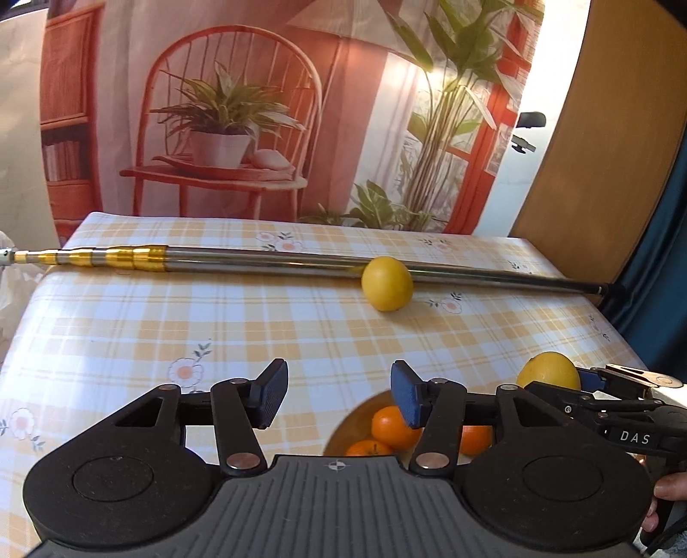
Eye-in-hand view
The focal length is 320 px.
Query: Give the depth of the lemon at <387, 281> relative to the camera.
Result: ~33.7 cm
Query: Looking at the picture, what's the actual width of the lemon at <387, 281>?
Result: ~5.5 cm
